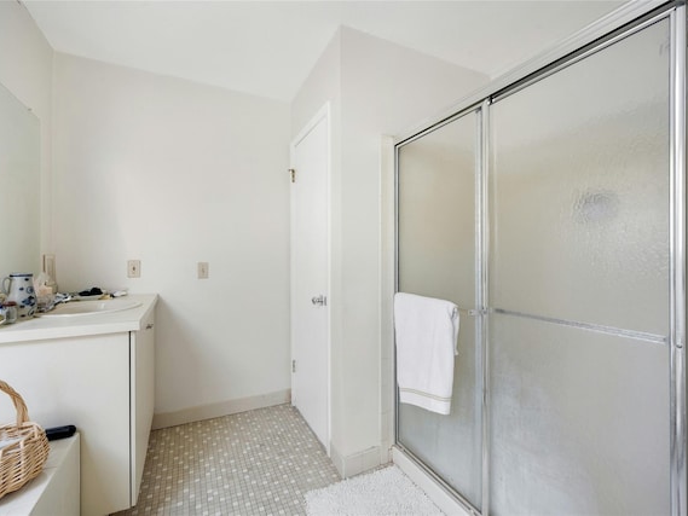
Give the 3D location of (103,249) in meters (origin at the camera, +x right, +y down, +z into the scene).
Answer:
(-1.52, -0.05, 1.82)

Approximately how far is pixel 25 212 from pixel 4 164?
26cm

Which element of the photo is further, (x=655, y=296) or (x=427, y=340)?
(x=427, y=340)

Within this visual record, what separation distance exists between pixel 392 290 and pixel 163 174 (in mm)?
1677

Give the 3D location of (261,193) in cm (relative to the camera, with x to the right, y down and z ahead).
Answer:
(-63, -49, 226)

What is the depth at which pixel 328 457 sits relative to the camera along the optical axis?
5.73ft

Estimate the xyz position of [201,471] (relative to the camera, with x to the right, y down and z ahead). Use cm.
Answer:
(-78, 116, 159)

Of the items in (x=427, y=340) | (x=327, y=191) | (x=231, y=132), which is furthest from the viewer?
(x=231, y=132)

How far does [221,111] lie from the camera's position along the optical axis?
2132 mm

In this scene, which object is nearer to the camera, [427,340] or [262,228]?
[427,340]

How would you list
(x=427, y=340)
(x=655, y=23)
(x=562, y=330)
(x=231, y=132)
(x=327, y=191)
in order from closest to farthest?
1. (x=655, y=23)
2. (x=562, y=330)
3. (x=427, y=340)
4. (x=327, y=191)
5. (x=231, y=132)

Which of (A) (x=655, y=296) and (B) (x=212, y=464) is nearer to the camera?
(A) (x=655, y=296)

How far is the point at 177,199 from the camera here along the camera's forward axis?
6.58 feet

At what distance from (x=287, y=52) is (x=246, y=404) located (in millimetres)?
2401

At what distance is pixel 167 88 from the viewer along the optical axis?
6.50ft

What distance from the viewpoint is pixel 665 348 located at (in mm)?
839

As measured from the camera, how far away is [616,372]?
94 cm

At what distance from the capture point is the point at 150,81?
194 centimetres

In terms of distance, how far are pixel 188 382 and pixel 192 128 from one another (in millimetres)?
1769

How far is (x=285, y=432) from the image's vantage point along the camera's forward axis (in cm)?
199

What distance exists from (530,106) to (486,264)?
0.60 meters

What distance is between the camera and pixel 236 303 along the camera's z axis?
2.20 metres

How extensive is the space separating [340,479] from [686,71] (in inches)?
78.6
